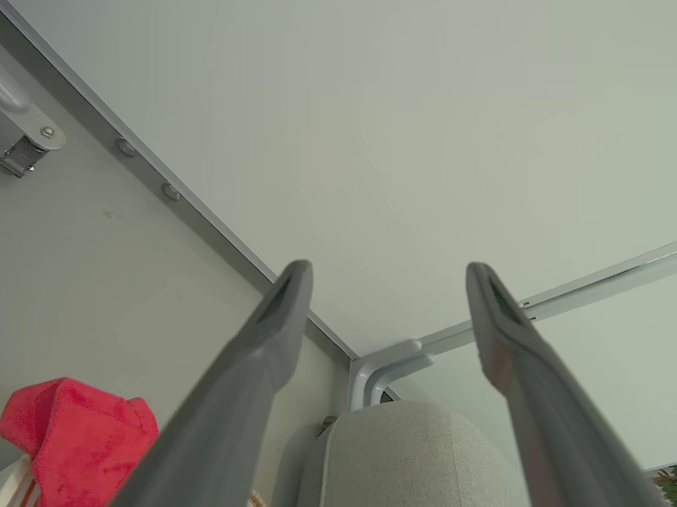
(1) I'd like to know how much farther point 355,345 is than point 135,86 from where the camera is.
Solution: Looks like 28.6 cm.
(2) For this image, determine the depth of point 651,244.
Solution: Estimated at 66.4 cm.
(3) Depth check: is point 96,406 in front of point 431,52 from the camera's point of view? Yes or no?
Solution: Yes
(4) Let me know the depth of point 107,367.
Solution: Roughly 49.9 cm.
(5) how far away is point 552,227 from the camera in this shot
Solution: That's 67.1 cm.
